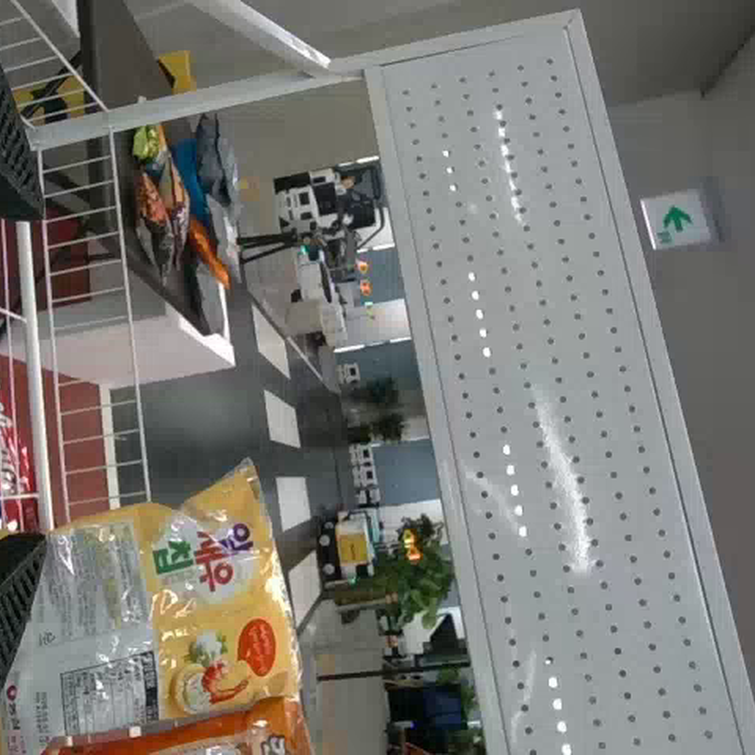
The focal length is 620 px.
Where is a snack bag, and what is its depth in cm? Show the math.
Pixel: (161, 622)
Edge pixels: (112, 512), (158, 719)
Apparent size = sqrt((158 - 112)^2 + (719 - 512)^2) = 212 px
Real size: about 15.0 cm
Depth = focal length * real size / apparent size = 620 * 15.0 / 212 = 43.9 cm
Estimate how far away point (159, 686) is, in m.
0.436
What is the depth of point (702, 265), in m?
2.500
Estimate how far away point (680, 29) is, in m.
2.125
